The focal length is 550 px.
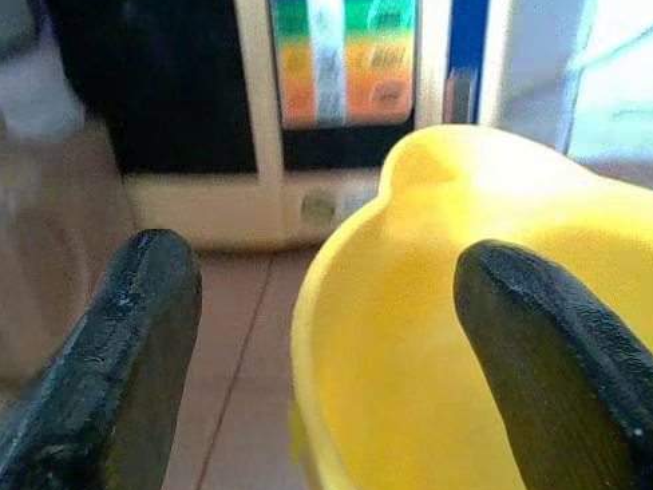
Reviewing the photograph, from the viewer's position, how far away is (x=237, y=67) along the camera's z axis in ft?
0.886

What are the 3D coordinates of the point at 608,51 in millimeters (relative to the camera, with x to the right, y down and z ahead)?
(212, -146, 417)

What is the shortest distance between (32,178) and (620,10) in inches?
16.04

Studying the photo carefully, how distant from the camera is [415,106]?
0.278 meters

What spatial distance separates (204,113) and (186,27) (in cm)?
4.3

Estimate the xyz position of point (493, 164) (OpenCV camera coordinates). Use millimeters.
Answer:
(47, -23, 157)

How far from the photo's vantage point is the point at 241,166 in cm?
29.9

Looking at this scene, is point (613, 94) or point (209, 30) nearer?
point (209, 30)

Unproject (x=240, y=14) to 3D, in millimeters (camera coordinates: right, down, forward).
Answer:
(-41, -110, 257)

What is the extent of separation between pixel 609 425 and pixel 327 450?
36mm

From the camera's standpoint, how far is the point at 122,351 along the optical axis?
0.064m

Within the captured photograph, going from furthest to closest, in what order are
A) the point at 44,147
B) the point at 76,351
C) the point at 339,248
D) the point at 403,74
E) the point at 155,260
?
1. the point at 403,74
2. the point at 44,147
3. the point at 339,248
4. the point at 155,260
5. the point at 76,351

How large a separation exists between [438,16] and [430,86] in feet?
0.107

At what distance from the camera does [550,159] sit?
0.155m

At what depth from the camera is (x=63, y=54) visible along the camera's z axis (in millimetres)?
277

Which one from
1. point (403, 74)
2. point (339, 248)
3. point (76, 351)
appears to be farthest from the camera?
point (403, 74)

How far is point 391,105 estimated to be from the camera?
0.278 m

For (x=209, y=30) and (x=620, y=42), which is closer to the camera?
(x=209, y=30)

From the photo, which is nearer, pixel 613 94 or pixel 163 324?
pixel 163 324

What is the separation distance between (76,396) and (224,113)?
0.796 ft

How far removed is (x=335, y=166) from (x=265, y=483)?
0.536 feet

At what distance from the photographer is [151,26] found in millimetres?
263

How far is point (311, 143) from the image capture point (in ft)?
0.951
